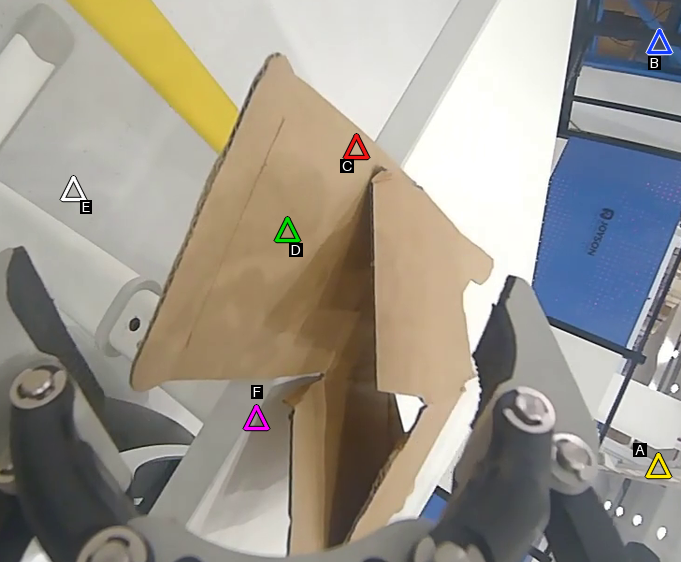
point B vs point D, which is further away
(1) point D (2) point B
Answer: (2) point B
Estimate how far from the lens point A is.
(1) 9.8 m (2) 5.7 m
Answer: (2) 5.7 m
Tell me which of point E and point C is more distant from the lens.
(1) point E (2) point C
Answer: (1) point E
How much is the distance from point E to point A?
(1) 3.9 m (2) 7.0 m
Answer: (2) 7.0 m
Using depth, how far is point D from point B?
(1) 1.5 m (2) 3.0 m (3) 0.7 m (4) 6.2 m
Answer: (2) 3.0 m
